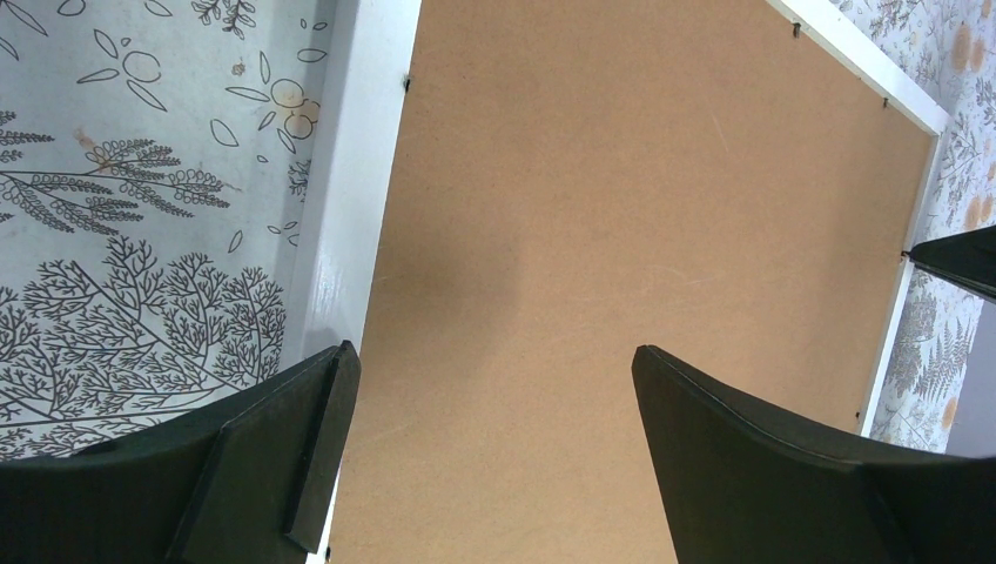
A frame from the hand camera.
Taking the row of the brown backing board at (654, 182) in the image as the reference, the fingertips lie below it.
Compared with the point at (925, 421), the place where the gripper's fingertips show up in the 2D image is higher.
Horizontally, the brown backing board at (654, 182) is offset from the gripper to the right.
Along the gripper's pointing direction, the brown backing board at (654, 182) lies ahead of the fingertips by 10 cm.
